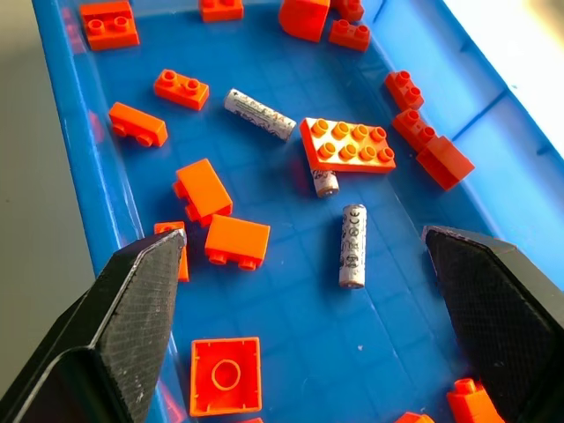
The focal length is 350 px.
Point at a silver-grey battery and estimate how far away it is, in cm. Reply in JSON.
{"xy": [326, 182], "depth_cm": 19.4}
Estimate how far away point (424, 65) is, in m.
0.235
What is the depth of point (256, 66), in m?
0.234
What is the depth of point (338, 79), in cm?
24.6
